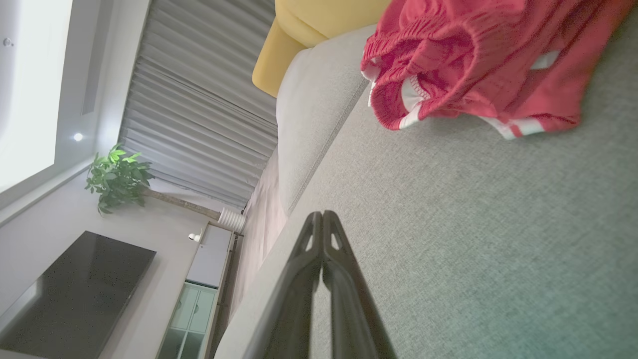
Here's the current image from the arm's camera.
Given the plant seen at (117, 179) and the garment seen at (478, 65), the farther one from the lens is the plant.
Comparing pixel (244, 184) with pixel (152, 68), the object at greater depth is pixel (244, 184).
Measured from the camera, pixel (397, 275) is 0.6 ft away.
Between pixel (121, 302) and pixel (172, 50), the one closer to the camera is pixel (121, 302).
